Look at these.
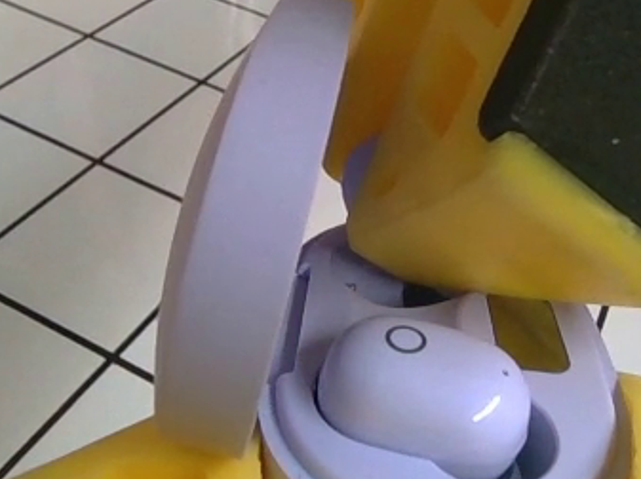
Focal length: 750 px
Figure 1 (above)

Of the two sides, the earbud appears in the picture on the right.
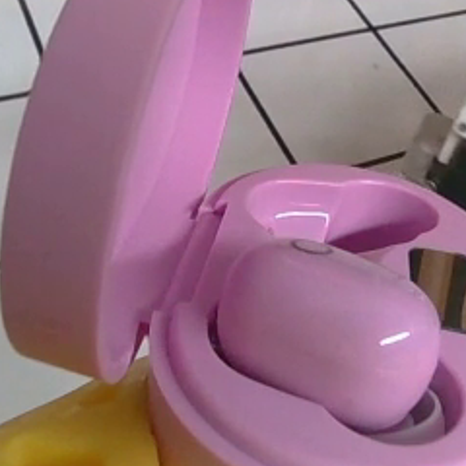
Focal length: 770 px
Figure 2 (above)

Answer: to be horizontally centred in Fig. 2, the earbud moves left.
